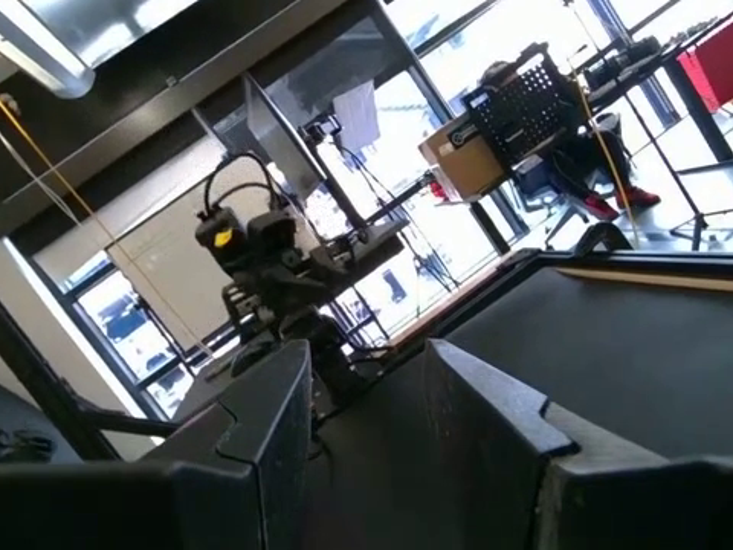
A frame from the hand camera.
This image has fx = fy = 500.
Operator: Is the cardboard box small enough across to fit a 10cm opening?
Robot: No.
